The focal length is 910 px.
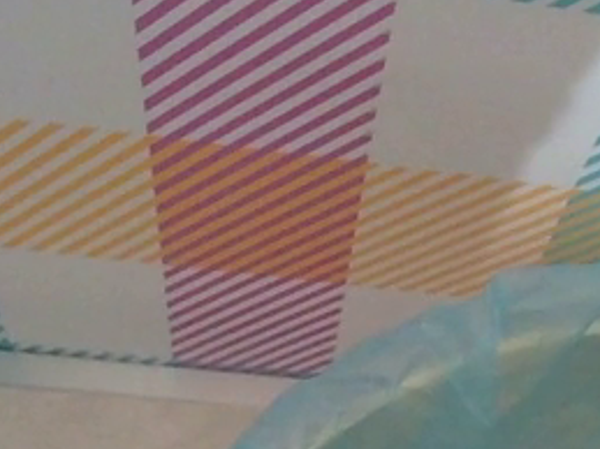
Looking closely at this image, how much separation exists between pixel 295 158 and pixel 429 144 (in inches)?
2.17

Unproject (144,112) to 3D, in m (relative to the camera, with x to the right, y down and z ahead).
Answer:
(-0.058, -0.042, 0.369)

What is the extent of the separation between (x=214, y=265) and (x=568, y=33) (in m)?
0.20

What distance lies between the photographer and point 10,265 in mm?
459

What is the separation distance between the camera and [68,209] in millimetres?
420

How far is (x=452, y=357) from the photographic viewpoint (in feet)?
0.56

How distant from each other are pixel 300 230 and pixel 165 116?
8.2 cm

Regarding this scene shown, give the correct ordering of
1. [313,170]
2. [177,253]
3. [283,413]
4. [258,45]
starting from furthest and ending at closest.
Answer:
[177,253]
[313,170]
[258,45]
[283,413]

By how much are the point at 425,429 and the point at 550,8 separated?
0.19 metres

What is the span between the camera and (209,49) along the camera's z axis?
0.34m

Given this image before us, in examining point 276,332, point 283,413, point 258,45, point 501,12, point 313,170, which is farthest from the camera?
point 276,332

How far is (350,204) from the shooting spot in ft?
1.31

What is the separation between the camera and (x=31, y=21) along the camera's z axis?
340 mm

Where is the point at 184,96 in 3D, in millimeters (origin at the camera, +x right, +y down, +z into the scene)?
(-42, -47, 360)

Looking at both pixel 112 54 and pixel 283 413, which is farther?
pixel 112 54

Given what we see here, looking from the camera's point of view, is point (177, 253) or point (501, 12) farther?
point (177, 253)

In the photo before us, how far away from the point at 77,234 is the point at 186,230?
0.05 m

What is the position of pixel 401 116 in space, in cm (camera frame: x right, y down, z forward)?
(4.0, -4.1, 35.7)

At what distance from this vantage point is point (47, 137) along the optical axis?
387mm

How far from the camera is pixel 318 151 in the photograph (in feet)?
1.24

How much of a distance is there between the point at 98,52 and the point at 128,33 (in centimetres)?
1.6

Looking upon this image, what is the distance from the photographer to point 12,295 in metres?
0.48

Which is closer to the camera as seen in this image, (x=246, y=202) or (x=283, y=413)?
(x=283, y=413)
